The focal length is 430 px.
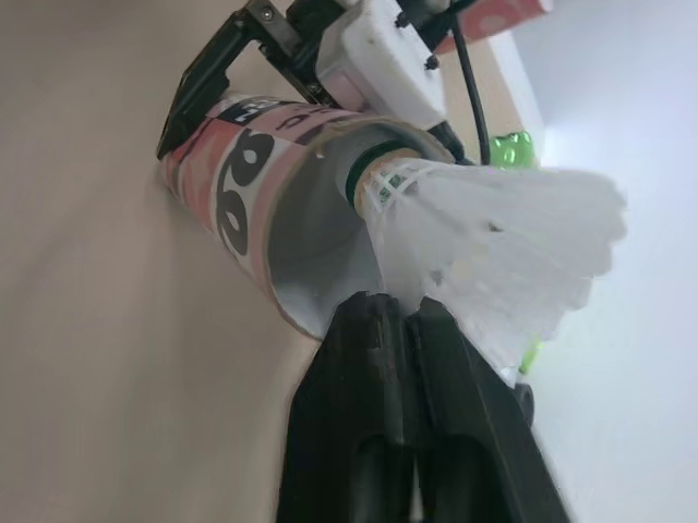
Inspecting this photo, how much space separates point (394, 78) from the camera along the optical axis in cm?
14.1

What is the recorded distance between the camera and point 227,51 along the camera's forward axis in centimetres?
17.5

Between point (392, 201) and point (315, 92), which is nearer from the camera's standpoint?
point (392, 201)

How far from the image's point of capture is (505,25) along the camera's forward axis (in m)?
0.29

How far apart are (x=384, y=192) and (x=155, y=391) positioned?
0.509ft

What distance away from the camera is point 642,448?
0.46 metres

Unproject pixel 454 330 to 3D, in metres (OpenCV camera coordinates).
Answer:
(0.017, 0.011, 0.072)

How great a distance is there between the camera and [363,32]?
0.439 feet

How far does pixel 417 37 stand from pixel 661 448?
1.680 feet

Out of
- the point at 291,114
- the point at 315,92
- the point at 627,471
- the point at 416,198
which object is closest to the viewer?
the point at 416,198

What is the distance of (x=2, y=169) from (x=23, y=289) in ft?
0.15

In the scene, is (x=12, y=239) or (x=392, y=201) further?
(x=12, y=239)

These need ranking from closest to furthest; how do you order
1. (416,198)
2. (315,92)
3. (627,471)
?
(416,198) → (315,92) → (627,471)

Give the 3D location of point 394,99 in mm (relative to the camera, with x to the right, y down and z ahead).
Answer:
(14, -56, 147)

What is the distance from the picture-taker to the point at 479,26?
0.29 meters

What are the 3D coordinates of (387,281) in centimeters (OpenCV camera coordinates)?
(0.9, 0.4, 10.4)

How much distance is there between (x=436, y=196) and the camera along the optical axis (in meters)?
0.10

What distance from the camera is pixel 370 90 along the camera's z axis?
0.15m

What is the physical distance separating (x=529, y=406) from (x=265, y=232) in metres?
0.52

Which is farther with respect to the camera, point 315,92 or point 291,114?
point 315,92

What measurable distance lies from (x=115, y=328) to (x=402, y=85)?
15.6cm

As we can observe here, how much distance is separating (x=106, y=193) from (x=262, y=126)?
0.10m

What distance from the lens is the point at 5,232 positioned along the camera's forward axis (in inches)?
6.25
